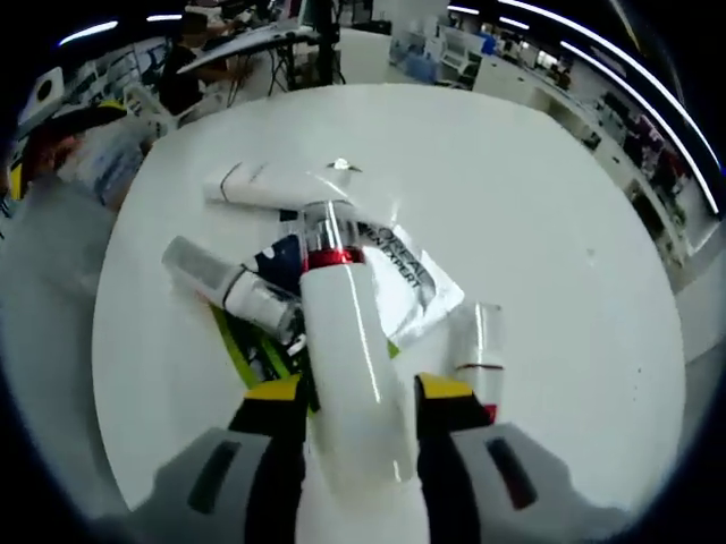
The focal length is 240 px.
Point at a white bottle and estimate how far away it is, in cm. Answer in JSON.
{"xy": [359, 424], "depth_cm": 9.4}
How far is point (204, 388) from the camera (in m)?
0.122
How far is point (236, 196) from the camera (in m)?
0.180
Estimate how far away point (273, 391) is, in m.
0.084
